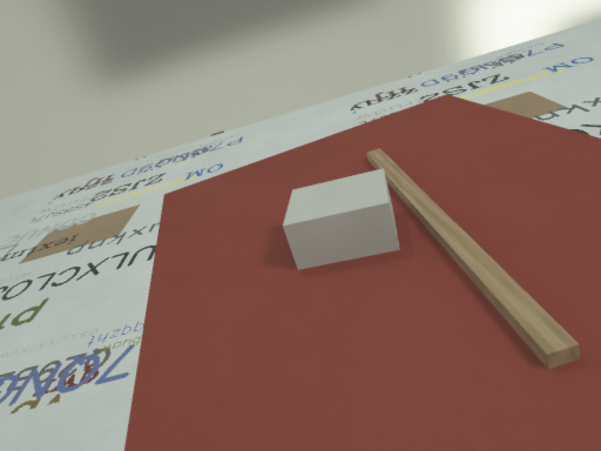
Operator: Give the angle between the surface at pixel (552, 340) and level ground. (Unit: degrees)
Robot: Around 0 degrees.
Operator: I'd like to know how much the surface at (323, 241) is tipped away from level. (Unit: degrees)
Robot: Around 90 degrees.
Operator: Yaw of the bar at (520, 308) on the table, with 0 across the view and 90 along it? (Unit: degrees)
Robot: Around 83 degrees.
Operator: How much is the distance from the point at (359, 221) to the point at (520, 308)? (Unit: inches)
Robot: Around 3.3 in.
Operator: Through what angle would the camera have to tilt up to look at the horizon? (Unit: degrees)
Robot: Around 25 degrees.
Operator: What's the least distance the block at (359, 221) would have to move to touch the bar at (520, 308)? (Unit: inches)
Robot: Around 0.3 in.
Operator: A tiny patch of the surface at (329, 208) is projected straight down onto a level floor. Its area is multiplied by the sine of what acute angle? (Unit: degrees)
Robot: Around 90 degrees.
